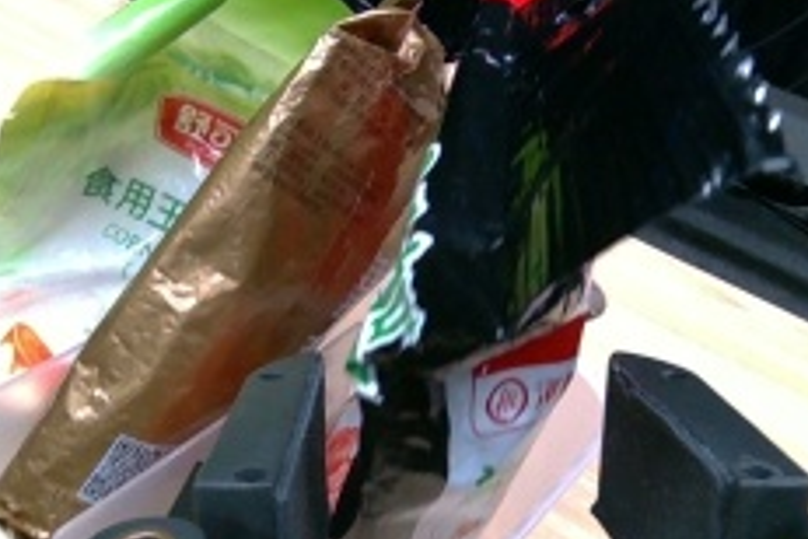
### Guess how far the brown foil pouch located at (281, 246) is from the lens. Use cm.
~21 cm.

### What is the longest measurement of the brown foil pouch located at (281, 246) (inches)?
~6 in.

